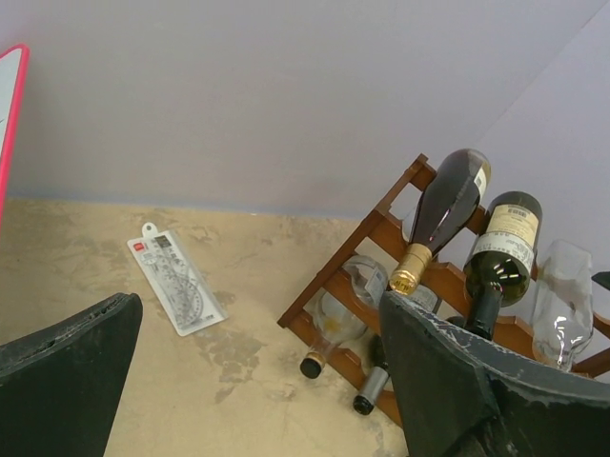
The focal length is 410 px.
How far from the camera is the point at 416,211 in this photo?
0.528 metres

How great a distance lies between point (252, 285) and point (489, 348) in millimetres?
590

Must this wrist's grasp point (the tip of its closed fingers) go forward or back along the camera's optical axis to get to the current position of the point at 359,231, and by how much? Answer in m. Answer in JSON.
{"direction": "forward", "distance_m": 0.355}

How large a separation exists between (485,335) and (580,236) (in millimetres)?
448

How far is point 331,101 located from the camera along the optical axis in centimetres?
64.7

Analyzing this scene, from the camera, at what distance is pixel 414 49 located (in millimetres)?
630

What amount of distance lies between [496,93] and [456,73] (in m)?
0.134

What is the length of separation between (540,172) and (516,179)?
47 mm

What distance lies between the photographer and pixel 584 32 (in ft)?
2.483

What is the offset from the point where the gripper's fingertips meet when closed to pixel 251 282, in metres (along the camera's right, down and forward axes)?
(-0.072, 0.062, 0.521)

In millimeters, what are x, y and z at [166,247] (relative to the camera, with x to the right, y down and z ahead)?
(-217, 29, 627)

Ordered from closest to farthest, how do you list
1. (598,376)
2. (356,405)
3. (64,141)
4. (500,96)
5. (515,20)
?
(64,141) → (356,405) → (515,20) → (598,376) → (500,96)

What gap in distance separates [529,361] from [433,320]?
0.028 meters

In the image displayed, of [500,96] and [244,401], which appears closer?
[244,401]

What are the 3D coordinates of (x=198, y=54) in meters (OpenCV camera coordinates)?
(-0.134, -0.217, 0.505)

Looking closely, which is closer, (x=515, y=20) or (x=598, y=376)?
(x=515, y=20)

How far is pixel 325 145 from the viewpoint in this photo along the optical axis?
721mm

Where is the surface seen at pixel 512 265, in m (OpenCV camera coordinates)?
(0.243, 0.043, 0.494)

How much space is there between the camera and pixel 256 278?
679 millimetres

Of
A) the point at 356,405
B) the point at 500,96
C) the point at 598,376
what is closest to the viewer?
the point at 356,405

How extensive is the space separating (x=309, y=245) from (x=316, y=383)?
282mm

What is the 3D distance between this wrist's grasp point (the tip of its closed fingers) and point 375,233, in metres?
0.368

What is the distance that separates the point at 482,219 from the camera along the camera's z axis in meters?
0.592

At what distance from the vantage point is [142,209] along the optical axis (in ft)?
2.157

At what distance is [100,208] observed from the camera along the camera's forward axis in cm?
61.6

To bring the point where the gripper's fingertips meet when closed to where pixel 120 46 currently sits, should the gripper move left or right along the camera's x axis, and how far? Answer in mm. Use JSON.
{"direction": "left", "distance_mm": 196}

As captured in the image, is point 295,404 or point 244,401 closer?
point 244,401
